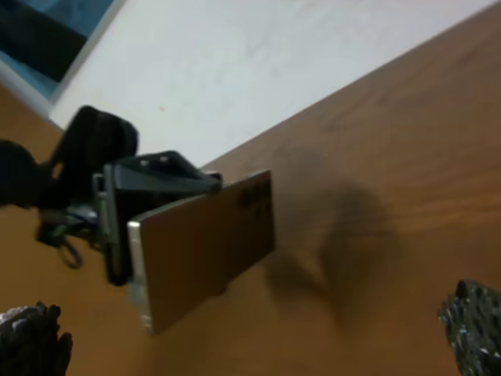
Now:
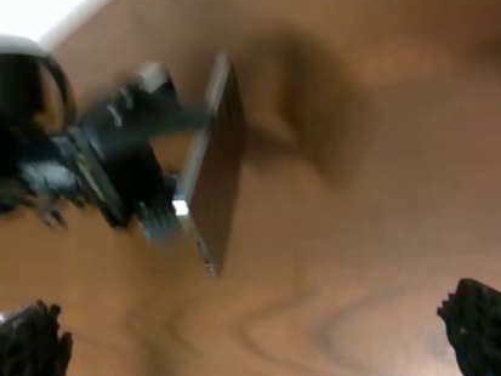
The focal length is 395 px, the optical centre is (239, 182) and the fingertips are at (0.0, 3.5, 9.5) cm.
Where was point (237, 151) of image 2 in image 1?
[249, 251]
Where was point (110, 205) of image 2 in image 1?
[112, 251]
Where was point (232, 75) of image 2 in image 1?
[265, 176]
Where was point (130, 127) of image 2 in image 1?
[145, 175]
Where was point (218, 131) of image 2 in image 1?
[223, 207]
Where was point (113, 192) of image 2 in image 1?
[116, 230]
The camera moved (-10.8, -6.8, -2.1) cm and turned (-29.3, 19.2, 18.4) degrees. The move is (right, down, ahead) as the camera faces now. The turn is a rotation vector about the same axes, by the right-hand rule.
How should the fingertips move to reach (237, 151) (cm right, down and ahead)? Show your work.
Same point in image 1: (249, 251)
Lens distortion: small
With the camera's turn undone = (249, 251) rotated by (29.3, -19.2, -18.4) degrees = (98, 59)
Disparity in x = 98 − 237 = -139 px
Pixels from centre = 98 − 239 = -141 px
Depth = (focal length × move right − pixels from centre × move ahead) ÷ disparity = (395 × (-10.8) − (-141) × (-2.1)) ÷ (-139) = (-4266 − 296.1) ÷ (-139) = -4562.1 ÷ (-139) = 32.8 cm
Right of the camera = (x − centre x) × depth ÷ focal length = (237 − 239) × 32.8 ÷ 395 = -0.2 cm
Down from the camera = (y − centre y) × depth ÷ focal length = (151 − 182) × 32.8 ÷ 395 = -2.6 cm
Offset = (right, down, depth) − fingertips = (-0.2, -2.6, 32.8) − (0.0, 3.5, 9.5) = (-0.2, -6.1, 23.3) cm
Is that point where the fingertips would close? no
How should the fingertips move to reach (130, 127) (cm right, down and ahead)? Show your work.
Same point in image 1: (145, 175)
Lens distortion: small
With the camera's turn undone = (145, 175) rotated by (29.3, -19.2, -18.4) degrees = (-77, 2)
Disparity in x = -77 − 130 = -207 px
Pixels from centre = -77 − 239 = -316 px
Depth = (focal length × move right − pixels from centre × move ahead) ÷ disparity = (395 × (-10.8) − (-316) × (-2.1)) ÷ (-207) = (-4266 − 663.6) ÷ (-207) = -4929.6 ÷ (-207) = 23.8 cm
Right of the camera = (x − centre x) × depth ÷ focal length = (130 − 239) × 23.8 ÷ 395 = -6.6 cm
Down from the camera = (y − centre y) × depth ÷ focal length = (127 − 182) × 23.8 ÷ 395 = -3.3 cm
Offset = (right, down, depth) − fingertips = (-6.6, -3.3, 23.8) − (0.0, 3.5, 9.5) = (-6.6, -6.8, 14.3) cm
Is that point where the fingertips would close? no
